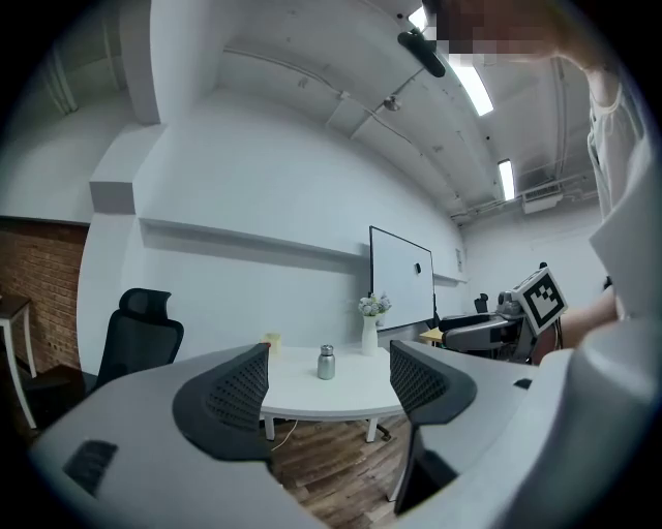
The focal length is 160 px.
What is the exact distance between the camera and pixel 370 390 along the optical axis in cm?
48.5

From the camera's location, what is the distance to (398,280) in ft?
4.873

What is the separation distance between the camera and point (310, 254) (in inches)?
53.50

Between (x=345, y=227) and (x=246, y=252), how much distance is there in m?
0.883

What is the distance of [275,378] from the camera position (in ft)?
1.779

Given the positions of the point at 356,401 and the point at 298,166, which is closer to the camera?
the point at 356,401

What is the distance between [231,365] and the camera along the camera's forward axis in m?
0.053

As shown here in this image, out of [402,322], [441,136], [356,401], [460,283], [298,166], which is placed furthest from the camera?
[460,283]

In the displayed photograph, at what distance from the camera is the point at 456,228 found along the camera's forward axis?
3539mm

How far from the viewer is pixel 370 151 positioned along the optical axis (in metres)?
1.965

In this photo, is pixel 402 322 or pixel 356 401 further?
pixel 402 322

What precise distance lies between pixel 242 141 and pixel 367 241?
4.918ft

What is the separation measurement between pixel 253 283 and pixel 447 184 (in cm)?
345.6

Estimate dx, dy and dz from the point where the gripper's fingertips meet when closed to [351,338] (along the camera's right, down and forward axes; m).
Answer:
(0.179, 0.664, 1.338)

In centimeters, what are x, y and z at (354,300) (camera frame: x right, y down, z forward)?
(22.1, 34.5, 152.7)

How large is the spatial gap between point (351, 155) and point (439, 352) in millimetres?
2175

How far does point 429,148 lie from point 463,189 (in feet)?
4.808

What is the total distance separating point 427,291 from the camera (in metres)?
1.798

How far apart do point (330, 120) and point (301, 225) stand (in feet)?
4.969

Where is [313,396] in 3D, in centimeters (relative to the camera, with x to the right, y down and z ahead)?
(-6.3, 45.4, 44.7)

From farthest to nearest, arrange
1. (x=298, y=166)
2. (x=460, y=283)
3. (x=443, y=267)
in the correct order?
(x=460, y=283) > (x=443, y=267) > (x=298, y=166)

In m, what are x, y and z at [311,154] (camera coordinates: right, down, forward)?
(-0.205, -1.134, 1.386)

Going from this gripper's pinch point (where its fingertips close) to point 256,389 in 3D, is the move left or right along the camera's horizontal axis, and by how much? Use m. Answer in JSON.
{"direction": "left", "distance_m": 0.049}

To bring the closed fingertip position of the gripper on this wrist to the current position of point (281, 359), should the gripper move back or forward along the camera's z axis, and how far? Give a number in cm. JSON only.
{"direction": "forward", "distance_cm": 63.9}

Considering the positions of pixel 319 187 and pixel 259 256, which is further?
pixel 319 187

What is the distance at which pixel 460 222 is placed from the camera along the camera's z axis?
3589 millimetres

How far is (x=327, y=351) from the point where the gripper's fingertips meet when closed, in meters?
0.606
